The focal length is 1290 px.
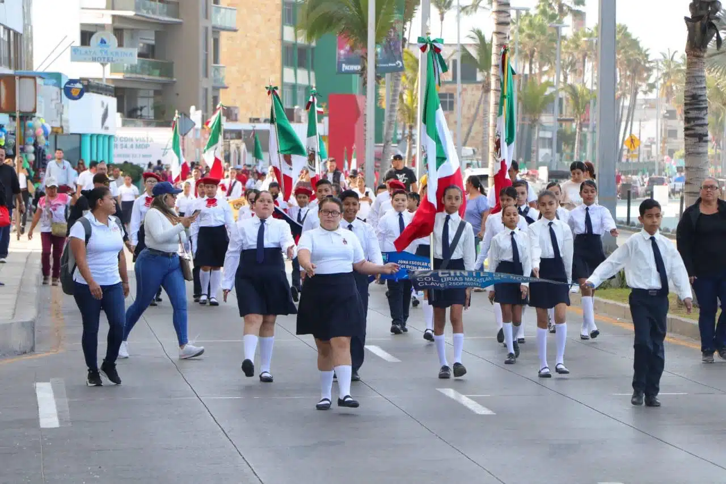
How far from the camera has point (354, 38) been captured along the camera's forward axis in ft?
127

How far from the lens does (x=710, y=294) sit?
13.0 metres

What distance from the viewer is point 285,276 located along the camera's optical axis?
38.7 ft

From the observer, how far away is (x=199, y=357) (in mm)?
13070

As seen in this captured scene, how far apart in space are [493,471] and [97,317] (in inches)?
183

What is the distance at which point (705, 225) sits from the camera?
42.6 ft

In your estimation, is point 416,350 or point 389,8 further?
point 389,8

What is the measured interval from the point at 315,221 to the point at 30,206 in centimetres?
2529

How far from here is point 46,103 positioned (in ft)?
131

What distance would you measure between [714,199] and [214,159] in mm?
14795

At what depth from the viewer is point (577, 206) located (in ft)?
51.6

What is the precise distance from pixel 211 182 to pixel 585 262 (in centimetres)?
546

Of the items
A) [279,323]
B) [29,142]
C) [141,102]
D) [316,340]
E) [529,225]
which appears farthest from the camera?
[141,102]

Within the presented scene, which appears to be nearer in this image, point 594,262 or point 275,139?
point 594,262

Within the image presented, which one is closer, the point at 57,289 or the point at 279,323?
the point at 279,323

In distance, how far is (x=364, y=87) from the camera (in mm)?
49375

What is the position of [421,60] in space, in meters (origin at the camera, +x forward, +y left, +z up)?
(27.55, -1.25, 3.86)

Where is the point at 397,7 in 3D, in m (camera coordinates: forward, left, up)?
(39.00, -1.04, 7.07)

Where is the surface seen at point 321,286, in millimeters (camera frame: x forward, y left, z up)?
(10172, 328, -353)

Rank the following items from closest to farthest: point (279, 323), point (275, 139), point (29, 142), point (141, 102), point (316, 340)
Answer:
1. point (316, 340)
2. point (279, 323)
3. point (275, 139)
4. point (29, 142)
5. point (141, 102)

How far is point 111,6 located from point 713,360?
60.7m

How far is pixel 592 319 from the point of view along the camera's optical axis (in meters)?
14.6

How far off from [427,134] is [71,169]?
63.4 ft
